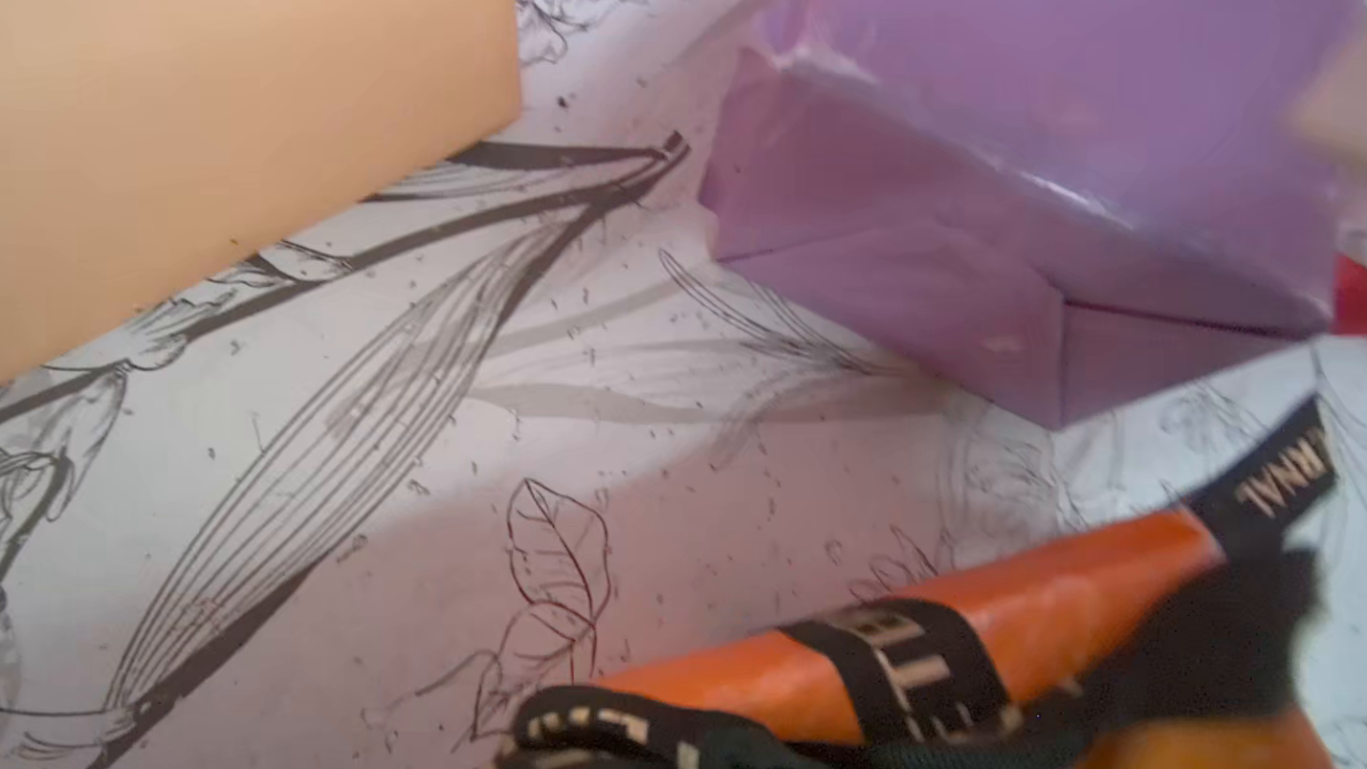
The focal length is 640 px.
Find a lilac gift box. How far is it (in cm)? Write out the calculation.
Pixel: (1012, 169)
Opposite edges: (721, 115), (1332, 175)
Apparent size = sqrt((1332 - 721)^2 + (175 - 115)^2) = 614 px
Real size: about 14.2 cm
Distance = focal length * real size / apparent size = 640 * 14.2 / 614 = 14.8 cm
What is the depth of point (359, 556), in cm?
17.7
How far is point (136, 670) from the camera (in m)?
0.163
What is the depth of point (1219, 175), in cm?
14.5
